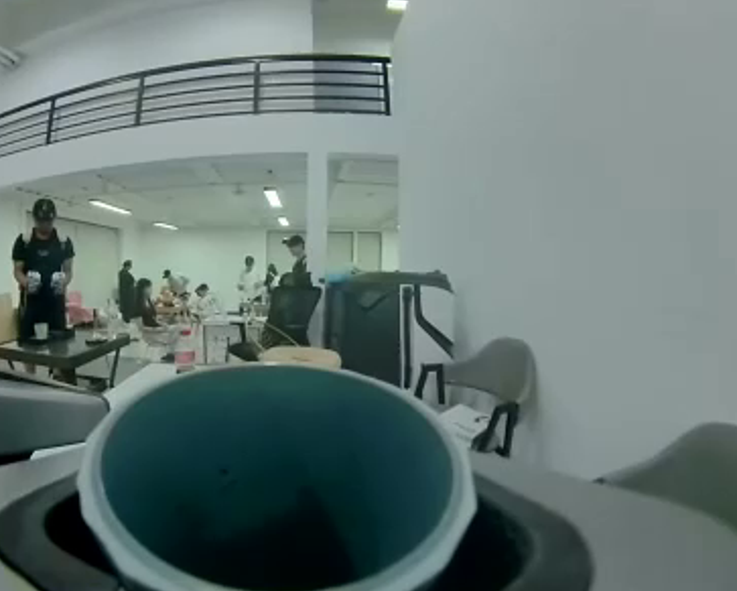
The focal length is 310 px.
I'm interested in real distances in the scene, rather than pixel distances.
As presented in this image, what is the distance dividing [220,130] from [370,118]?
165.4 centimetres

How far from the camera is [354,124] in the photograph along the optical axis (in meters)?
3.101

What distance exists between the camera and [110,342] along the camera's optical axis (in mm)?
1330

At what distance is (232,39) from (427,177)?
3094mm

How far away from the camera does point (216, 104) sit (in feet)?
9.698

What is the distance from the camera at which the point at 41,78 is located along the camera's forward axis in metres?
2.321

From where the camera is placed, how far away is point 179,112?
2.876 m

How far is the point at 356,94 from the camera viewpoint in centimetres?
325.4

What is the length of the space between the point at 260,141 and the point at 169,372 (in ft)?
9.590

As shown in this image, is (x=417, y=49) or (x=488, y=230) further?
(x=417, y=49)

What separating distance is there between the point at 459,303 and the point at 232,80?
348.7 cm

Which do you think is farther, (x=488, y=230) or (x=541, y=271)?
(x=488, y=230)

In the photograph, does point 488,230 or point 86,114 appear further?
point 86,114

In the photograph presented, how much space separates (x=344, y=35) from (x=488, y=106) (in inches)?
127.22

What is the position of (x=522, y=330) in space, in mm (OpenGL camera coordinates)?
(690, -148, -1378)

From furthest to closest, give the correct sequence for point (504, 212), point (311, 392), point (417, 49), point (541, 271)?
1. point (417, 49)
2. point (504, 212)
3. point (541, 271)
4. point (311, 392)

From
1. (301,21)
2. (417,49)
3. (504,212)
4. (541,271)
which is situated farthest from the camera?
(301,21)

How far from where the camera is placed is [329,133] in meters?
3.062

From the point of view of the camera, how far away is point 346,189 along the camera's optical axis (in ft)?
15.214

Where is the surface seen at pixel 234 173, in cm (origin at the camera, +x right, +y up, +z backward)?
(-175.1, 170.4, -375.1)

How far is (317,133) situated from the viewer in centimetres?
304.2

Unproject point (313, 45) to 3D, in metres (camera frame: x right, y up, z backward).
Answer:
(-0.509, 3.270, -3.365)

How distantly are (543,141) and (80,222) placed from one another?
266.98 inches
